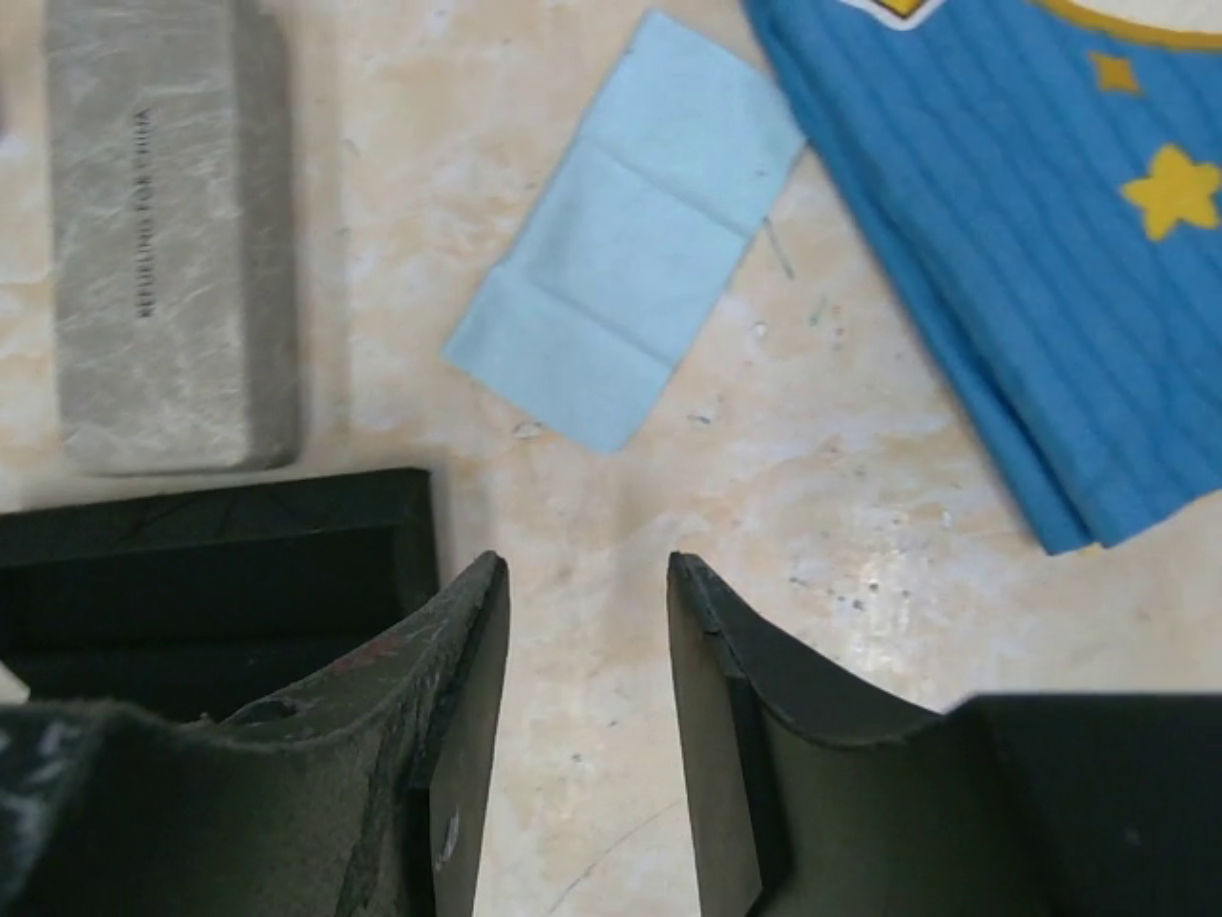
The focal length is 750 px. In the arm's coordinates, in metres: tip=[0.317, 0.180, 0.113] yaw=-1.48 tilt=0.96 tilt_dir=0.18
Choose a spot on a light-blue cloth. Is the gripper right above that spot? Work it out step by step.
Light-blue cloth: pixel (579, 325)
Going straight down, the gripper lands at: (633, 549)
Error right in the picture ≈ -0.017 m
Error up in the picture ≈ 0.074 m
Picture right, in the arm's axes = (cos(yaw), sin(yaw)) = (cos(-1.48), sin(-1.48)) = (0.091, -0.996)
Picture up, in the arm's axes = (-sin(yaw), cos(yaw)) = (0.996, 0.091)
Move = error right * picture right + error up * picture up = -0.017 * (0.091, -0.996) + 0.074 * (0.996, 0.091) = (0.072, 0.024) m
New position = tip + move = (0.317, 0.180) + (0.072, 0.024) = (0.389, 0.204) m
Length of the move = sqrt(0.072^2 + 0.024^2) = 0.076 m
Lined up (within 0.02 m)? 0.076 >= 0.02, so no
